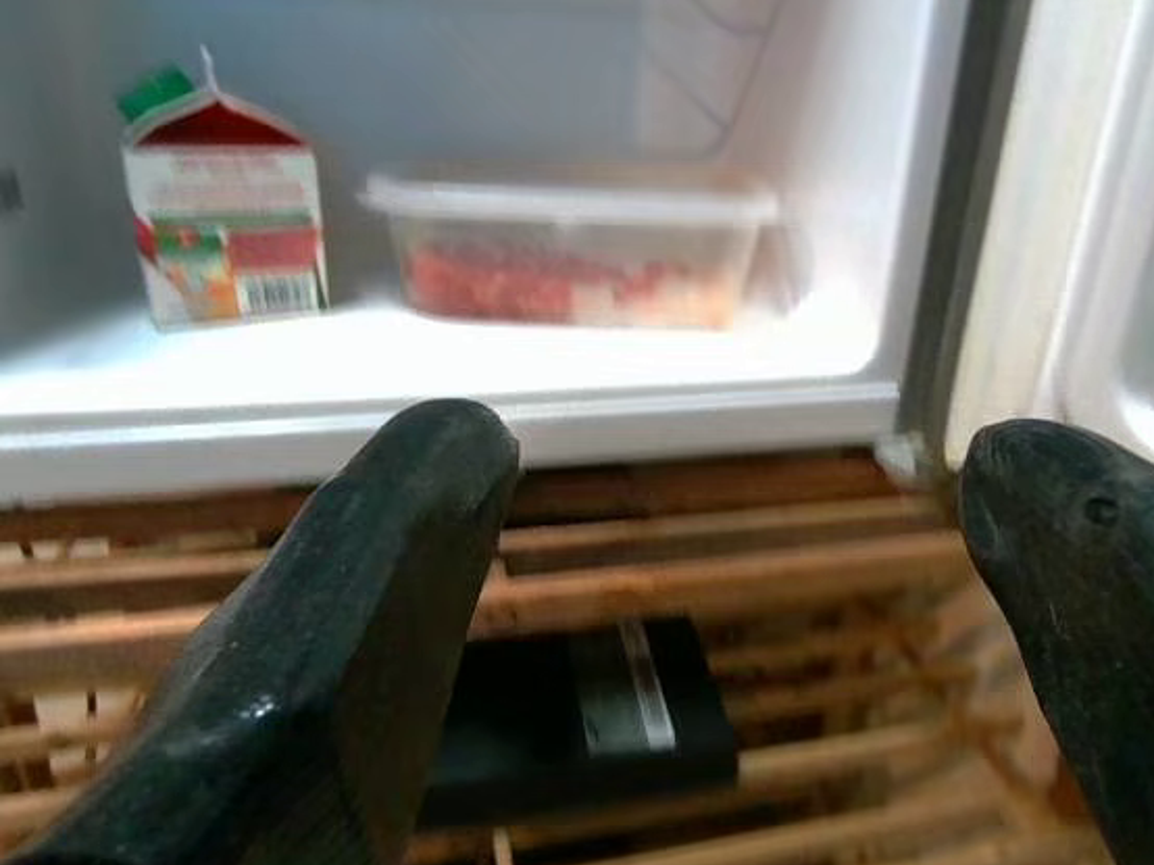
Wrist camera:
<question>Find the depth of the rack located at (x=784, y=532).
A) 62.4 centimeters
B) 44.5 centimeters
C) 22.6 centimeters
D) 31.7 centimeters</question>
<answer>D)</answer>
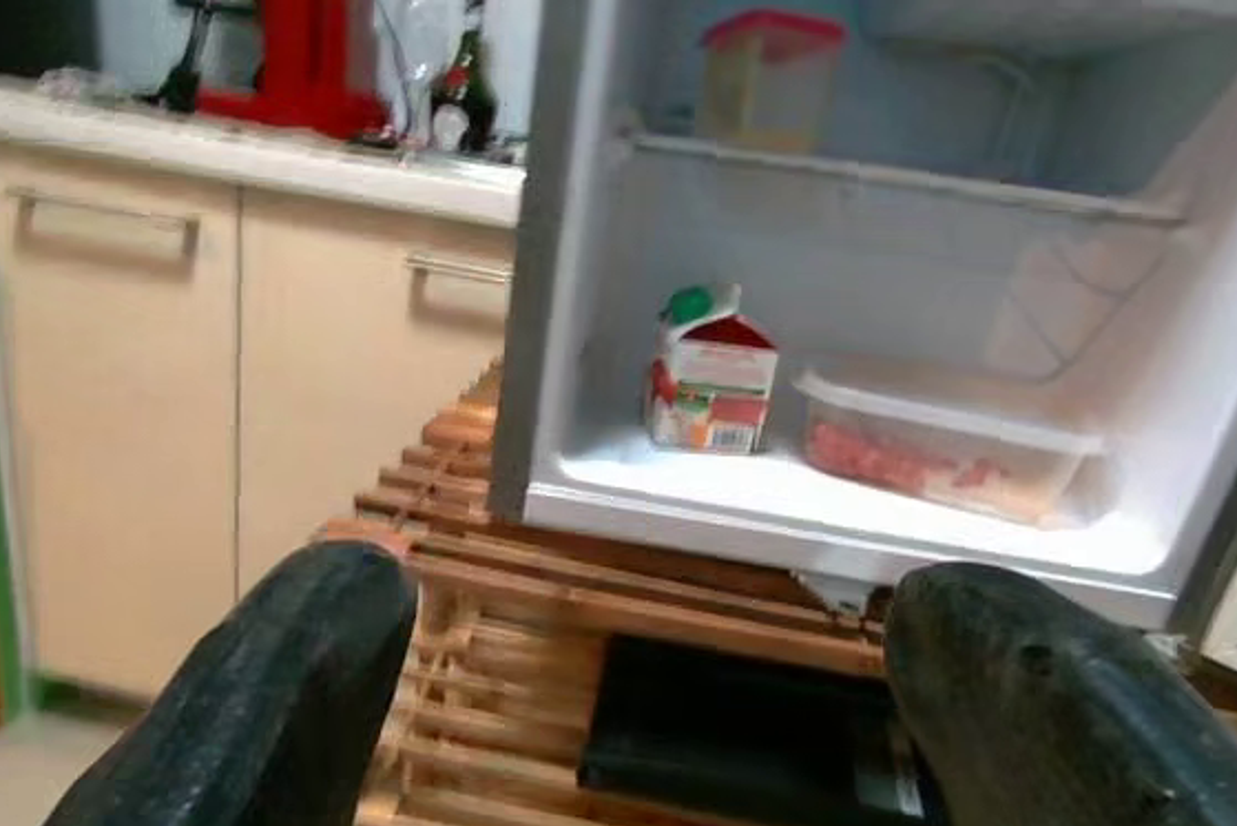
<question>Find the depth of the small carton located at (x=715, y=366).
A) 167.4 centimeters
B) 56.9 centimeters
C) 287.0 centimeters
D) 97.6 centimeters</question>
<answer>B)</answer>
